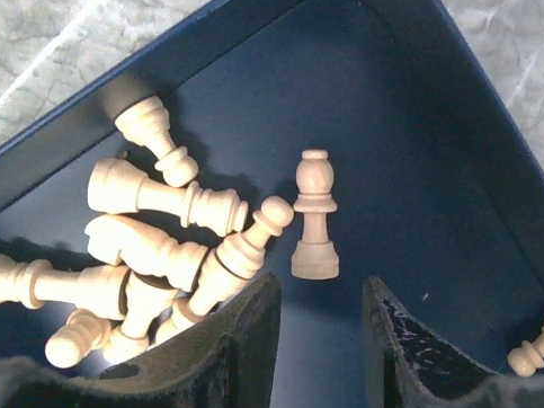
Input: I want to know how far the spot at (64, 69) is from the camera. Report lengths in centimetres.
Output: ~17.4 centimetres
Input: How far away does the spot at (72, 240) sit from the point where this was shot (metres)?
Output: ~0.178 metres
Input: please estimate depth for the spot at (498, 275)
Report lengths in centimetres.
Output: ~16.9 centimetres
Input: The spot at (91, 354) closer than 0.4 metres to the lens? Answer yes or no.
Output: Yes
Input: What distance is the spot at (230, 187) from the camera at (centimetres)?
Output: ~17.2 centimetres
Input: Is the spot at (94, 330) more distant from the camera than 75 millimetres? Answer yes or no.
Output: Yes
